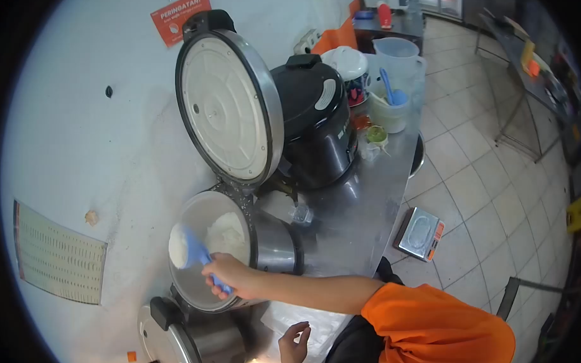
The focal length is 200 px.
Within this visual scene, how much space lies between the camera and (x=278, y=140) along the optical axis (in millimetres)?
317

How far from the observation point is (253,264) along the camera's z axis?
432mm

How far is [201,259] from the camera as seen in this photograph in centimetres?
35.1

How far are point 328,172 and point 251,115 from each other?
47.2cm

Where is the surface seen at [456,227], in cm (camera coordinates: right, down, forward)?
(122.5, 34.0, 103.3)

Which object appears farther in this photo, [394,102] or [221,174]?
[394,102]

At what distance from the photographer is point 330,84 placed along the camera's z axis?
498 mm

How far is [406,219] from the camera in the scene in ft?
3.898

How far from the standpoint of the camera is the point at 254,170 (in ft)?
1.346

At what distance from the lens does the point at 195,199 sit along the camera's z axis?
645 millimetres

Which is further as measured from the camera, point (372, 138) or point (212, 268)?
point (372, 138)

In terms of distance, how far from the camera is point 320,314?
57.6 cm

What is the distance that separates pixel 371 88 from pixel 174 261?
944 millimetres

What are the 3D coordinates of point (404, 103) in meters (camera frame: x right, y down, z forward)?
(0.460, -0.320, 0.650)

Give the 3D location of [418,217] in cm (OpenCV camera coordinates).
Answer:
(90.4, 25.3, 115.4)

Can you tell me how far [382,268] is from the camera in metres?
1.205

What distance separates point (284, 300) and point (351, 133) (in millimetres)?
560

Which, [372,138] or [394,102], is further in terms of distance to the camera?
[372,138]

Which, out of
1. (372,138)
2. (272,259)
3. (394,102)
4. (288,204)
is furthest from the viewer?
(288,204)

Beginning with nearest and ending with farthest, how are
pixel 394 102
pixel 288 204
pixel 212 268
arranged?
pixel 212 268 < pixel 394 102 < pixel 288 204

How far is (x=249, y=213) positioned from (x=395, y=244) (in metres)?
1.125

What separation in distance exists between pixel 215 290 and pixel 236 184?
0.876 ft

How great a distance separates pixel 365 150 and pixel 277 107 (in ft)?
1.690
